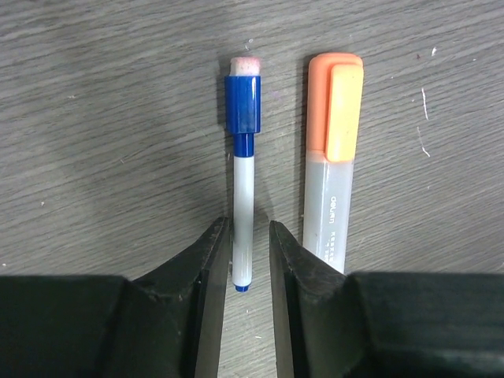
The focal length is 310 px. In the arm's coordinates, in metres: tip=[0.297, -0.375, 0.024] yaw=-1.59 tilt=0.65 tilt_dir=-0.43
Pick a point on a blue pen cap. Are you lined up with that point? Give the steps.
Blue pen cap: at (242, 88)
Going straight down, the gripper lands at: (247, 225)
Error right in the image ≈ -0.005 m
Error up in the image ≈ 0.063 m
Image right, in the arm's axes = (cos(yaw), sin(yaw)) = (cos(-1.59), sin(-1.59)) = (-0.019, -1.000)
Image up, in the arm's axes = (-sin(yaw), cos(yaw)) = (1.000, -0.019)
Move = error right × image right + error up × image up = -0.005 × (-0.019, -1.000) + 0.063 × (1.000, -0.019) = (0.063, 0.004) m
New position = tip + move = (0.297, -0.375) + (0.063, 0.004) = (0.360, -0.371) m
Distance to move = √(0.063² + 0.004²) = 0.063 m
Lined up (within 0.02 m)? 0.063 ≥ 0.02, so no
